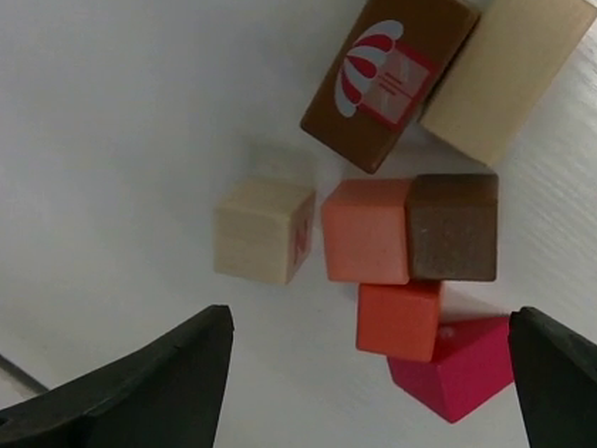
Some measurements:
<question>teleop check: sideways distance from claw to the dark brown block @ (412, 26) in mm?</question>
<answer>Right 13 mm.</answer>
<question>How far forward is the dark brown block @ (412, 26), measured from the fingertips along where the gripper points in mm?</question>
<answer>72 mm.</answer>
